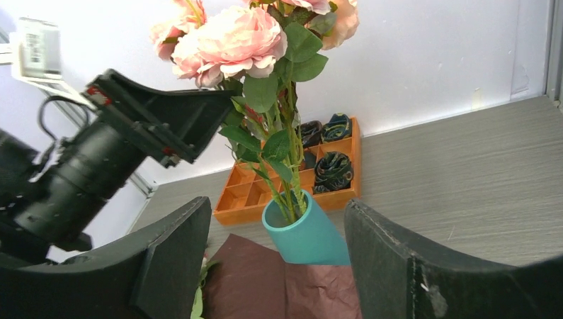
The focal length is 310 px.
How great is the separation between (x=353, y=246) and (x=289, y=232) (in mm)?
236

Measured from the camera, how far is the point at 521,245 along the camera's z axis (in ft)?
1.427

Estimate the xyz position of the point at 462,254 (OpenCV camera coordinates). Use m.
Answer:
(0.047, 0.025, 0.079)

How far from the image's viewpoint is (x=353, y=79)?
2.362ft

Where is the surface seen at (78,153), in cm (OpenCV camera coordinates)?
(-16.1, -0.5, 24.1)

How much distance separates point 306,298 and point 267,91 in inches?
10.29

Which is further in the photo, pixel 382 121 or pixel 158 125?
pixel 382 121

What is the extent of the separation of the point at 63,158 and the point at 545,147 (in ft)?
2.325

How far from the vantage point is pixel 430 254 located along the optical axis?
0.077 meters

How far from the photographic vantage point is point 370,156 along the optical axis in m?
0.716

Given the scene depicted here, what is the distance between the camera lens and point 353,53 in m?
0.682

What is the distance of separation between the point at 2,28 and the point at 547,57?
129.9 centimetres

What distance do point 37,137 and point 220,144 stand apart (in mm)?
497

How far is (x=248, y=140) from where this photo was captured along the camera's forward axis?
31.8 centimetres

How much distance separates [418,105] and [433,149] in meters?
0.132

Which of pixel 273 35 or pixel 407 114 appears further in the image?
pixel 407 114

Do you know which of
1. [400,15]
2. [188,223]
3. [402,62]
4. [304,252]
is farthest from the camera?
[402,62]

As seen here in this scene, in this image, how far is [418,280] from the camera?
6.9 centimetres

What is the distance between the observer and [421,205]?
55.7 centimetres

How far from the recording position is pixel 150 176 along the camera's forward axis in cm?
108.3

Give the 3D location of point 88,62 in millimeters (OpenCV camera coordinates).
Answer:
(-528, -264, 835)

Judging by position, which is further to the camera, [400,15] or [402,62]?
[402,62]

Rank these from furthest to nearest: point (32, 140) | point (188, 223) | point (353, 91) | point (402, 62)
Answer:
point (32, 140) > point (353, 91) > point (402, 62) > point (188, 223)
